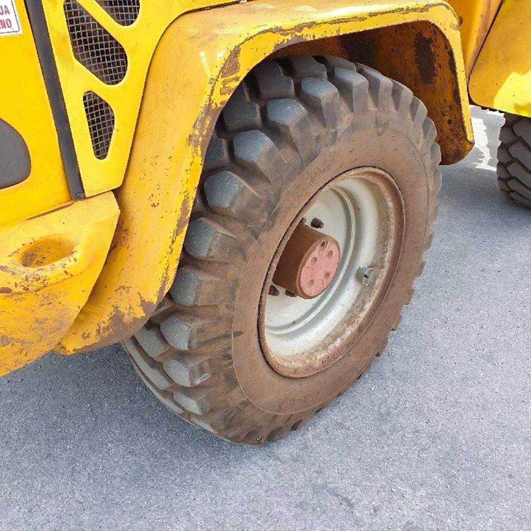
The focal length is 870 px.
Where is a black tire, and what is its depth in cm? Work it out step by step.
Location: (249, 210)
Opposite edges: (183, 417), (355, 64)
Span in the image = √((355 - 183)² + (417 - 64)²) = 393 px
Physical span ≈ 95.2 cm
Distance = focal length × physical span / span in the image = 870 × 95.2 / 393 = 210.7 cm
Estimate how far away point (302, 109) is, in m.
2.049
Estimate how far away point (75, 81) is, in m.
1.763
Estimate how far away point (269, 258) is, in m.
2.119
